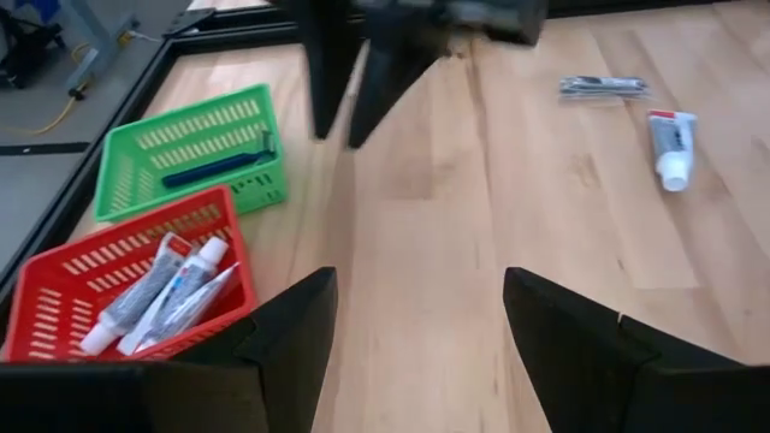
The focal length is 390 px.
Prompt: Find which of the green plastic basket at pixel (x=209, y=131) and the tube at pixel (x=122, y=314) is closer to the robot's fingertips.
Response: tube

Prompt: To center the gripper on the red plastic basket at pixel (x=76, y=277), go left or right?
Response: left

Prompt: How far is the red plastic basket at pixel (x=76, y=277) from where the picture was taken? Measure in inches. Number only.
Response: 11.7

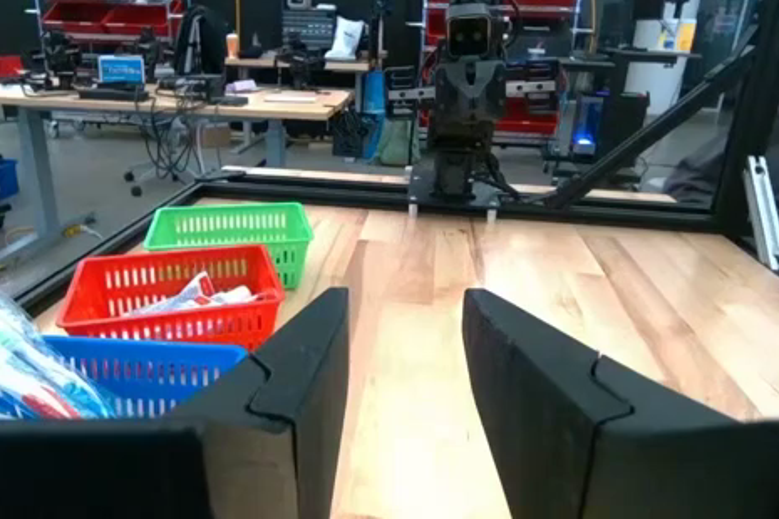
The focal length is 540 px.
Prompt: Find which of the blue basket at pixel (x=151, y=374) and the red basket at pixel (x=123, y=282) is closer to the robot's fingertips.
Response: blue basket

